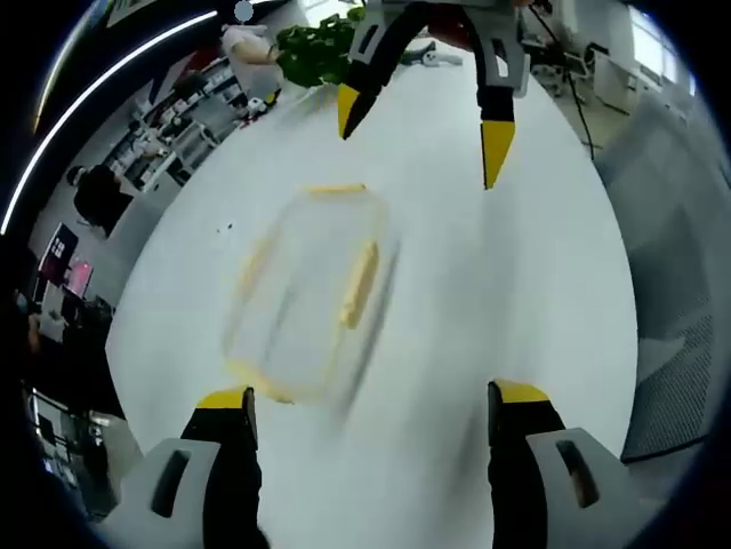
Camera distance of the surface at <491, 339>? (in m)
That's 0.178 metres.
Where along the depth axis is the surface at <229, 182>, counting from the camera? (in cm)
49.1 centimetres.
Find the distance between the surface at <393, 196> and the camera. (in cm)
28.8 centimetres from the camera.
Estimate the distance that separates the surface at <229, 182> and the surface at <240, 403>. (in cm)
I get 58.1 centimetres.
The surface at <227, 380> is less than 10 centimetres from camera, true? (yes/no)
no
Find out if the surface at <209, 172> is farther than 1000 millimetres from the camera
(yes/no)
no
